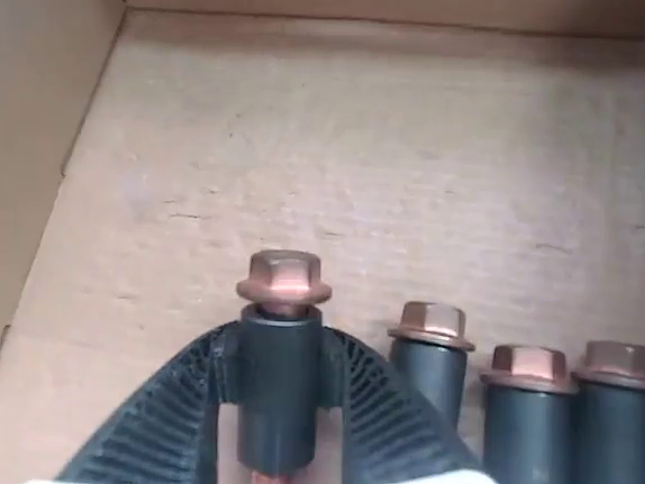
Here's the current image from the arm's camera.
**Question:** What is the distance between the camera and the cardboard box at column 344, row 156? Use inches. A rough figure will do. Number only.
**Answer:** 6

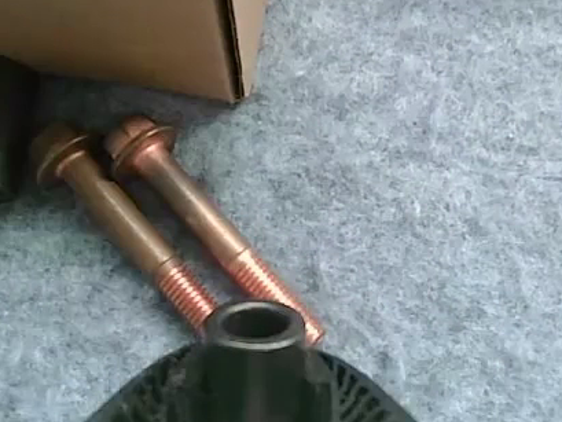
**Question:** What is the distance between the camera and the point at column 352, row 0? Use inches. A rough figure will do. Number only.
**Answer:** 7

